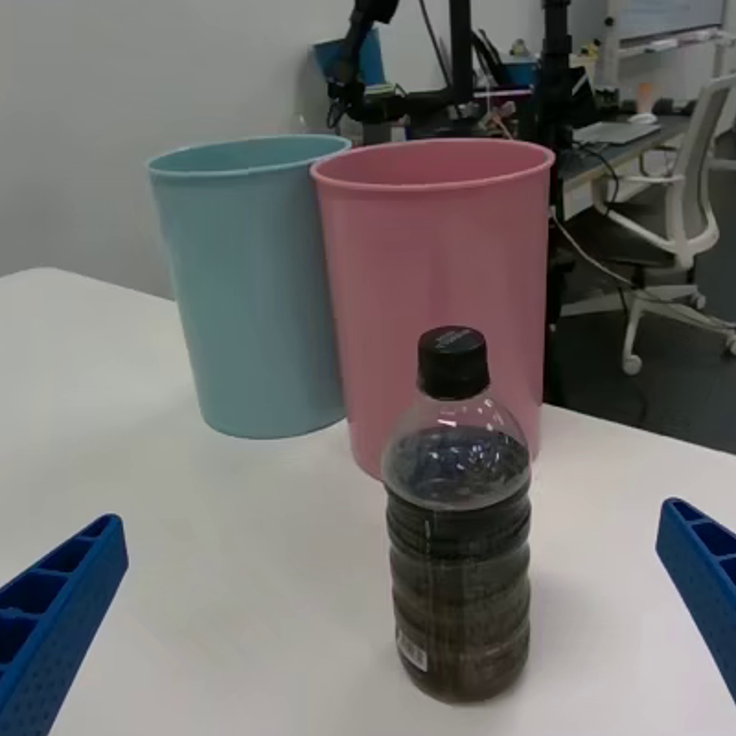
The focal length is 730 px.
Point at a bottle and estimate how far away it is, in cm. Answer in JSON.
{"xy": [457, 540], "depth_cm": 31.2}
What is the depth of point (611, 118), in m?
2.81
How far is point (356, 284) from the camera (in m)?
0.47
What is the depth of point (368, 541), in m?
0.47
